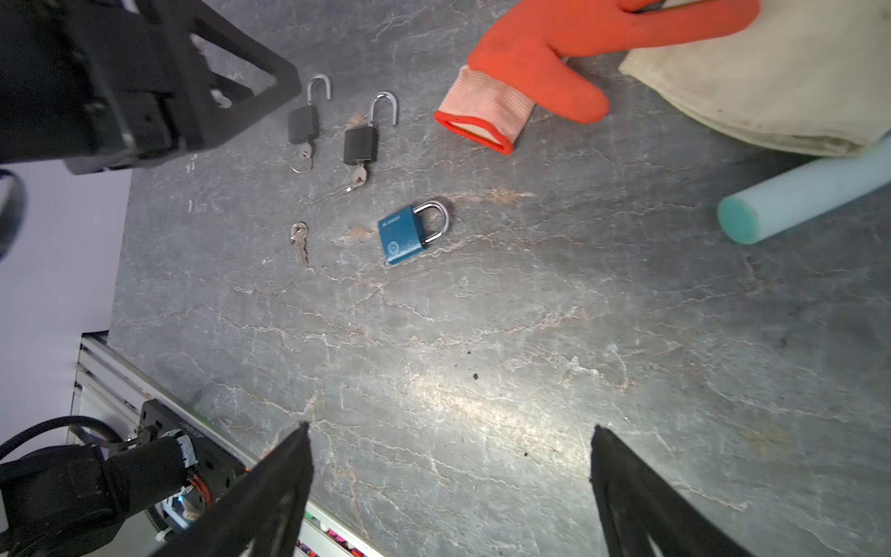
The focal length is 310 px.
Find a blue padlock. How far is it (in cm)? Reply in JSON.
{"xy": [400, 229], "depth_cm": 25.6}
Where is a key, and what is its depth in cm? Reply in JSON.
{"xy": [298, 230], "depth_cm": 32.3}
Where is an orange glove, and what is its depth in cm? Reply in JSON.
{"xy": [545, 31], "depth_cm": 20.1}
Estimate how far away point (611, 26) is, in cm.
18.7
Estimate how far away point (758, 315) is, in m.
0.18
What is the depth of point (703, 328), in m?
0.19
